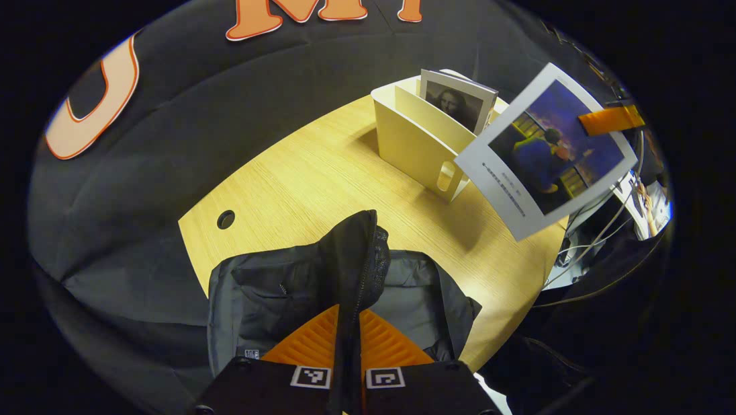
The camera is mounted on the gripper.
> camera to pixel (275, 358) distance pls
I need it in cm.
Close to 6.7 cm.
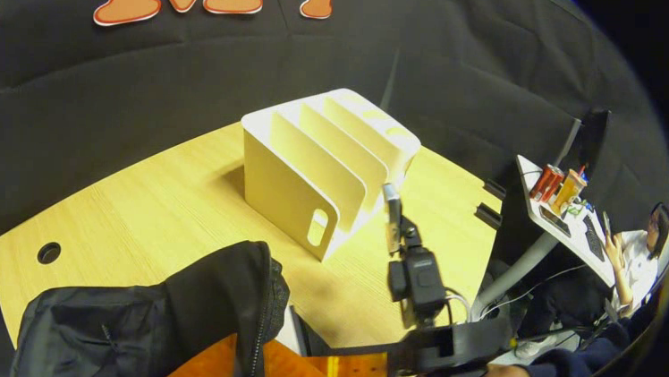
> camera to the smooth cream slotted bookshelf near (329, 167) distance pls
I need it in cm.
Close to 50.1 cm.
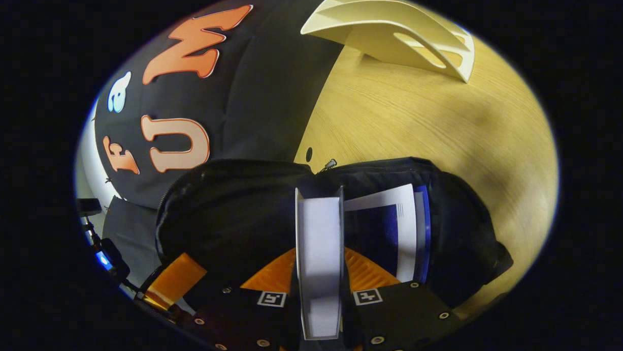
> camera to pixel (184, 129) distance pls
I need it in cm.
Close to 41.4 cm.
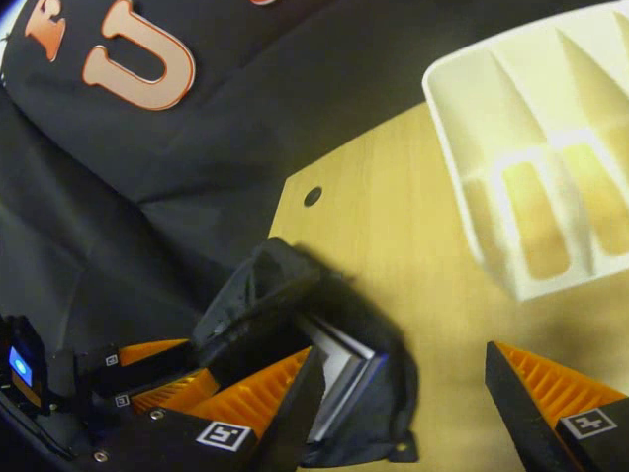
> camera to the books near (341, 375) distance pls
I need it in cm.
Close to 31.3 cm.
